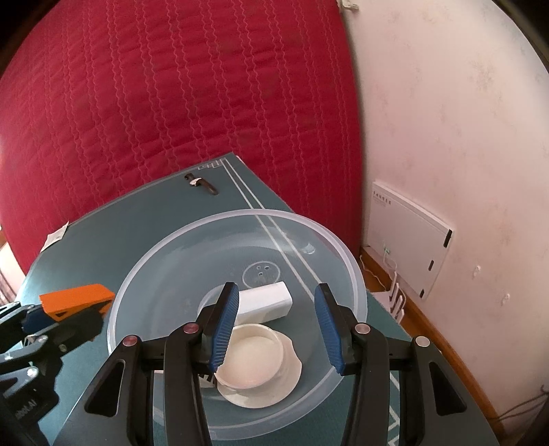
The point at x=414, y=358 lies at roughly 5.5 cm from the camera.
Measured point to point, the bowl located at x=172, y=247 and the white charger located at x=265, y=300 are 13.9 cm apart.
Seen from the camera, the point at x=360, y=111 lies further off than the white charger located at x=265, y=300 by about 53.5 cm.
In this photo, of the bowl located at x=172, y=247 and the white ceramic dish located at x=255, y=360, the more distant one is the bowl.
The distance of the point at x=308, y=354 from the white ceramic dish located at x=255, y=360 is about 4.2 cm.
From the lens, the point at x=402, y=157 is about 58.7 cm away.
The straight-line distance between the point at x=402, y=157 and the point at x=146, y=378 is 78.0 cm.
